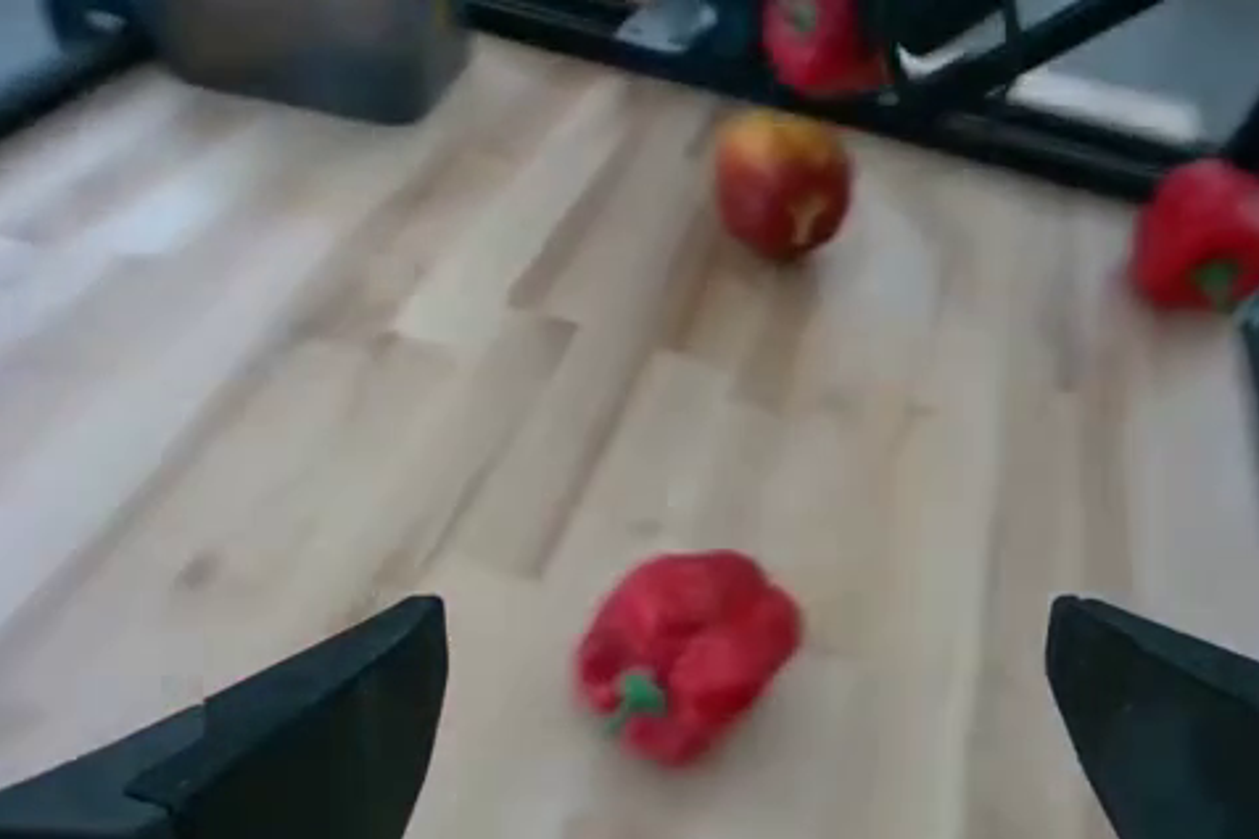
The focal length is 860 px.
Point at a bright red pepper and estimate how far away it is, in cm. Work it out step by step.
Position in the image: (830, 64)
Endpoints: (766, 48), (874, 48)
Apparent size = 874 - 766 = 108 px
True size ≈ 6.1 cm
Depth = focal length · true size / apparent size = 860 · 6.1 / 108 = 48.6 cm
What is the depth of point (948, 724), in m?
0.334
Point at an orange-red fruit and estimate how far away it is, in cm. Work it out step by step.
Position in the image: (782, 159)
Endpoints: (783, 114), (783, 259)
Apparent size = 259 - 114 = 145 px
True size ≈ 7.8 cm
Depth = focal length · true size / apparent size = 860 · 7.8 / 145 = 46.3 cm
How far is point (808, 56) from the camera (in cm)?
46.5
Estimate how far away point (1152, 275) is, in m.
0.515
